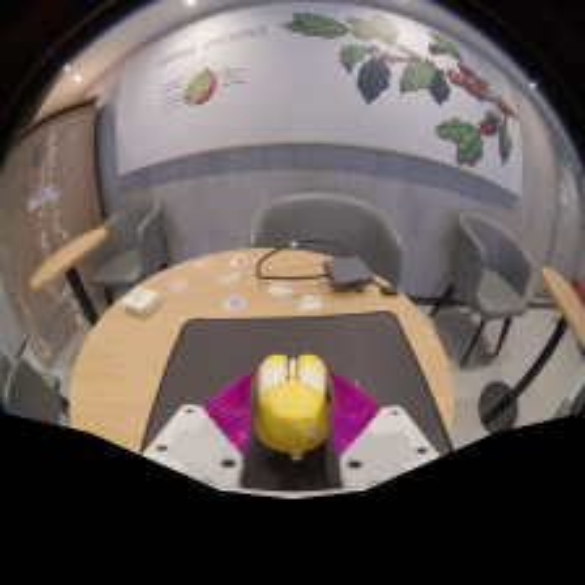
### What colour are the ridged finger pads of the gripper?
Magenta-purple

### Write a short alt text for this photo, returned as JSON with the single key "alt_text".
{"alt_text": "Fisheye view of a gripper over a round table in a café, with chairs and a coffee plant mural behind"}

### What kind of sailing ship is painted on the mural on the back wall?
The mural shows no ship; it shows a plant branch with leaves and red berries.

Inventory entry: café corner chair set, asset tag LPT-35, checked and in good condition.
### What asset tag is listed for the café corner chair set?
LPT-35

### In this picture, how far from the camera is the point at (309,124)? Measure in mm.
958 millimeters

